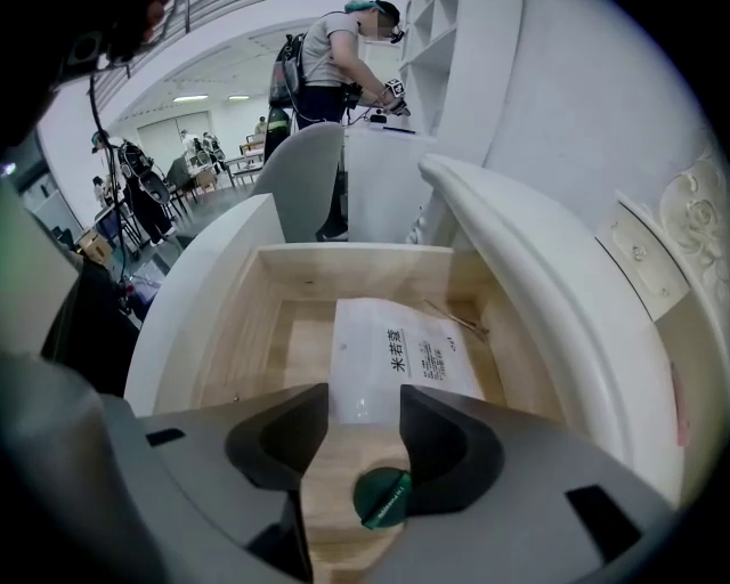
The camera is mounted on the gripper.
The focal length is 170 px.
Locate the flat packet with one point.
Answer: (399, 349)
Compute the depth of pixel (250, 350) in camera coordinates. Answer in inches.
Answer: 5.1in
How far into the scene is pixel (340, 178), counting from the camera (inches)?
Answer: 27.5in
